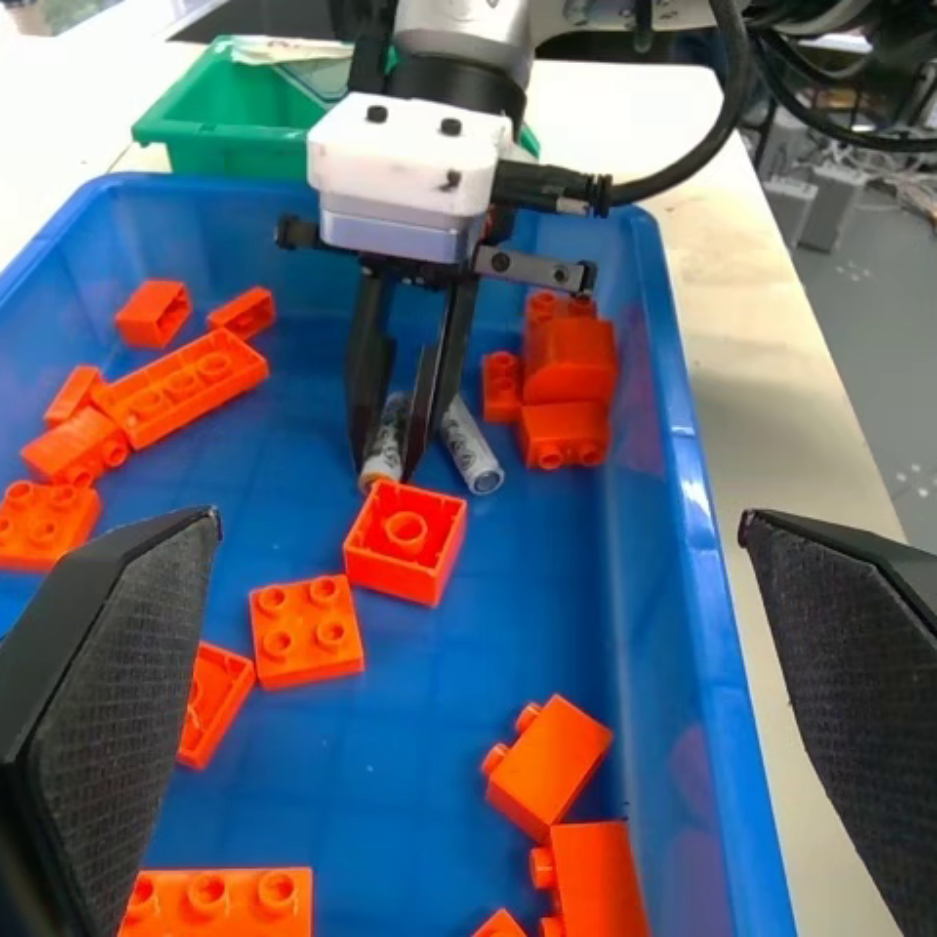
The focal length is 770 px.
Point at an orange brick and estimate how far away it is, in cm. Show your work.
Pixel: (539, 775)
Edges: (505, 813), (579, 709)
Span in the image = √((579 - 505)² + (813 - 709)²) = 128 px
Physical span ≈ 3.3 cm
Depth = focal length × physical span / span in the image = 770 × 3.3 / 128 = 19.9 cm
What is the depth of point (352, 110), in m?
0.193
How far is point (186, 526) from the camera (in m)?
0.090
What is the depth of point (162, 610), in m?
0.082
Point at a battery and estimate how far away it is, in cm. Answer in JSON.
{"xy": [465, 444], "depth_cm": 27.3}
